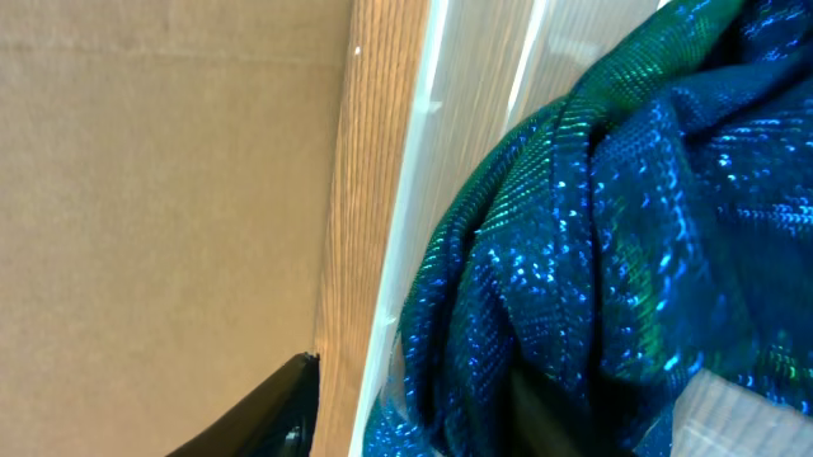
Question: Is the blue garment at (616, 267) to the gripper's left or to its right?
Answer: right

